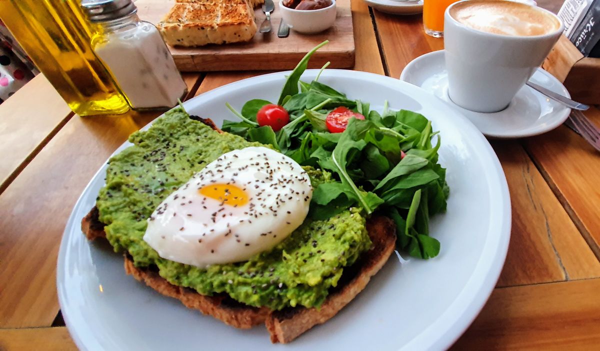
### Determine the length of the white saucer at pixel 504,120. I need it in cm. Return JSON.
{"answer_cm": 13}

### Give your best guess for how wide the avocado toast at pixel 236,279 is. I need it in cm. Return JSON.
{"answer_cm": 9}

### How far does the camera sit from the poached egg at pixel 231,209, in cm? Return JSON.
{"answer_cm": 23}

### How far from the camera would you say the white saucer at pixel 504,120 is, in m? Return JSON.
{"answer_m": 0.31}

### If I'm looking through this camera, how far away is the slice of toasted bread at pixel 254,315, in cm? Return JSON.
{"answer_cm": 20}

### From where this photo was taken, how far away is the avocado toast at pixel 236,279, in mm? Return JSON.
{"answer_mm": 203}

